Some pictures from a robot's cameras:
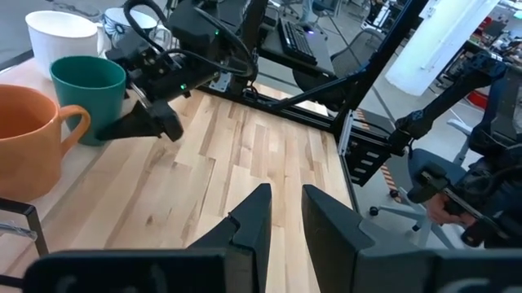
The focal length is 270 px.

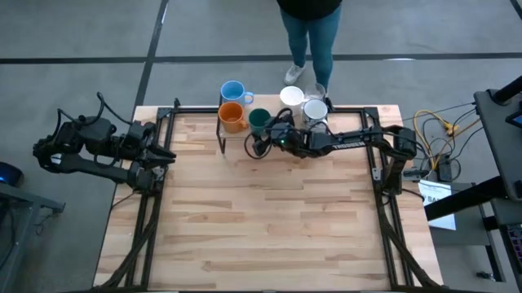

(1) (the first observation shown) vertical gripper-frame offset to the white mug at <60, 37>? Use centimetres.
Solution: up 7.9 cm
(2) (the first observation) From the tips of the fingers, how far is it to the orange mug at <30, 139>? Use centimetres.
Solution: approx. 25.1 cm
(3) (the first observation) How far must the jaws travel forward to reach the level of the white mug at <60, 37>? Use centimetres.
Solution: approx. 31.0 cm
